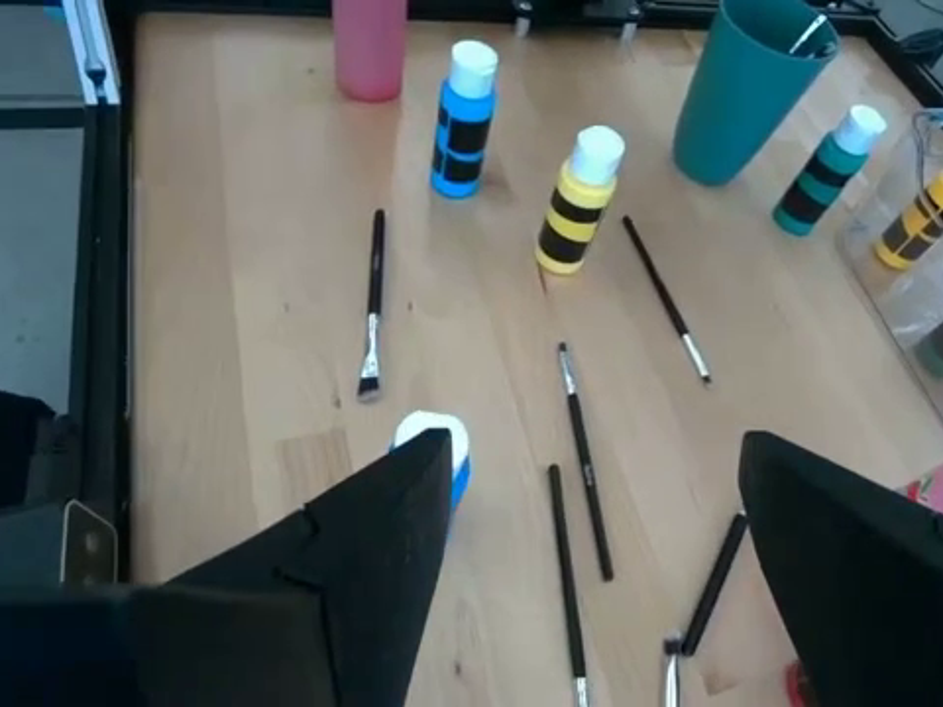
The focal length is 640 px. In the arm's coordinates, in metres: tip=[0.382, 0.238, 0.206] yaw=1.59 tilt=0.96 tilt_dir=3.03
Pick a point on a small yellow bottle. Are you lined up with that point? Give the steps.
Small yellow bottle: pixel (588, 173)
Going straight down, the gripper lands at: (479, 654)
Gap right in the image ≈ 0.039 m
Gap up in the image ≈ 0.233 m
Image right, in the arm's axes = (cos(yaw), sin(yaw)) = (cos(1.59), sin(1.59)) = (-0.019, 1.000)
Image up, in the arm's axes = (-sin(yaw), cos(yaw)) = (-1.000, -0.019)
Move = gap right × image right + gap up × image up = 0.039 × (-0.019, 1.000) + 0.233 × (-1.000, -0.019) = (-0.234, 0.035) m
Goal = tip + move = (0.382, 0.238) + (-0.234, 0.035) = (0.148, 0.273) m
Length of the move = √((-0.234)² + 0.035²) = 0.237 m
Lined up (within 0.02 m)? 0.237 ≥ 0.02, so no
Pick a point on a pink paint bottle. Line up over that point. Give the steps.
Pink paint bottle: pixel (374, 32)
Going straight down, the gripper lands at: (479, 654)
Gap right in the image ≈ -0.098 m
Gap up in the image ≈ 0.373 m
Image right, in the arm's axes = (cos(yaw), sin(yaw)) = (cos(1.59), sin(1.59)) = (-0.019, 1.000)
Image up, in the arm's axes = (-sin(yaw), cos(yaw)) = (-1.000, -0.019)
Move = gap right × image right + gap up × image up = -0.098 × (-0.019, 1.000) + 0.373 × (-1.000, -0.019) = (-0.371, -0.105) m
Goal = tip + move = (0.382, 0.238) + (-0.371, -0.105) = (0.011, 0.133) m
Length of the move = √((-0.371)² + (-0.105)²) = 0.386 m
Lined up before the move (within 0.02 m)? 0.386 ≥ 0.02, so no
